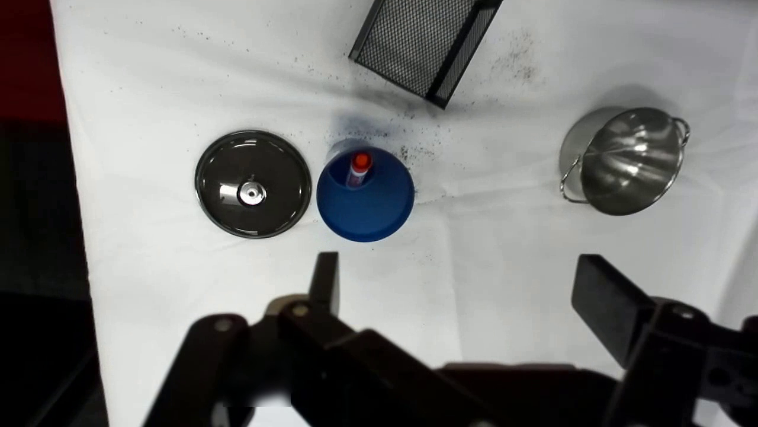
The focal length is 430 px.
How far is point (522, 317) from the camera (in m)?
0.598
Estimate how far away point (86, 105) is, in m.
0.421
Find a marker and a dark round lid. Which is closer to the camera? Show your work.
Marker: at (362, 161), depth ≈ 36.6 cm
Dark round lid: at (251, 172), depth ≈ 46.3 cm
Compare the depths: 36.6 < 46.3
Closer to the camera: marker
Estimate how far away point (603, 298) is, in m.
0.141
